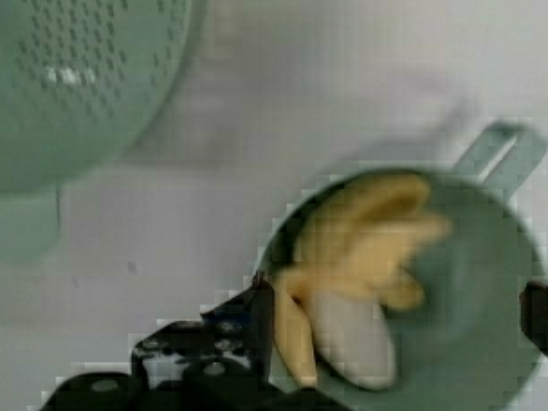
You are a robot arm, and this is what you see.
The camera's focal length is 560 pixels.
How far back from the lens is the spot at pixel x=426, y=8? Answer in a sentence.
Answer: The camera depth at the spot at pixel x=426, y=8 is 28.6 centimetres.
How far back from the lens is the spot at pixel x=256, y=166? Answer in a sentence.
Answer: The camera depth at the spot at pixel x=256, y=166 is 27.3 centimetres.
How far back from the lens is the spot at pixel x=80, y=301? Answer in a sentence.
Answer: The camera depth at the spot at pixel x=80, y=301 is 25.9 centimetres.
How far back from the lens is the spot at pixel x=164, y=251? Answer in a sentence.
Answer: The camera depth at the spot at pixel x=164, y=251 is 26.6 centimetres.
How far back from the lens is the spot at pixel x=91, y=260? Answer in a sentence.
Answer: The camera depth at the spot at pixel x=91, y=260 is 26.2 centimetres.
